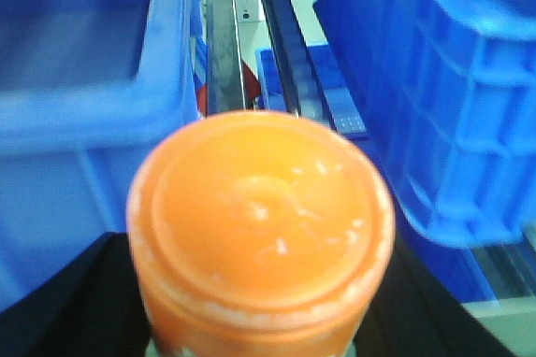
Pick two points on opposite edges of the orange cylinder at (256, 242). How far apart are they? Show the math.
Physical span ≈ 4.4 cm
Opposite edges: (129, 242), (394, 242)
Span in pixels = 394 - 129 = 265 px
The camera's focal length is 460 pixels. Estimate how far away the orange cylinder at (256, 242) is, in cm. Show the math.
Depth = focal length × physical span / span in pixels = 460 × 4.4 / 265 = 7.6 cm
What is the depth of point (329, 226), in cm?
7.7
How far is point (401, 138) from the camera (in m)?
0.333
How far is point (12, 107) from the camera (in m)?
0.180
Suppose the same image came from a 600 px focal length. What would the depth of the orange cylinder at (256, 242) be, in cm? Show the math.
Depth = focal length × physical span / span in pixels = 600 × 4.4 / 265 = 10.0 cm
